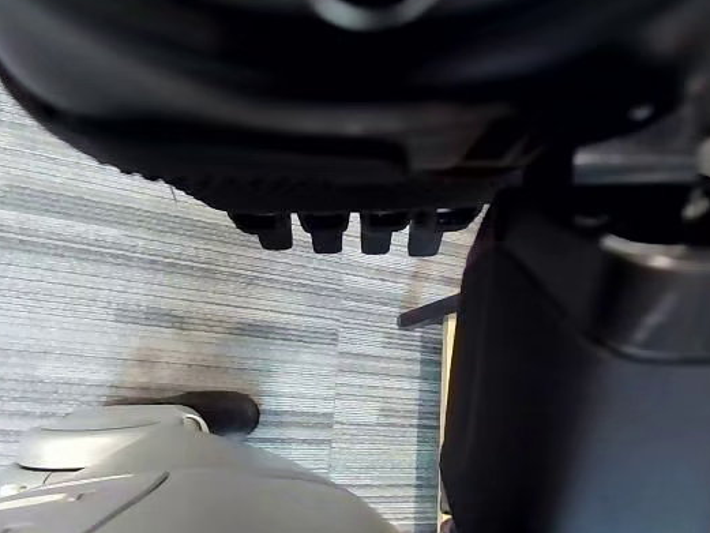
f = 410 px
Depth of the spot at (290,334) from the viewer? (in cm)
About 55.4 cm
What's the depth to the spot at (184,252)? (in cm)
About 52.9 cm
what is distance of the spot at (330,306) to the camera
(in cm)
About 58.0 cm
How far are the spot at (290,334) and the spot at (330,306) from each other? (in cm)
About 7.0 cm
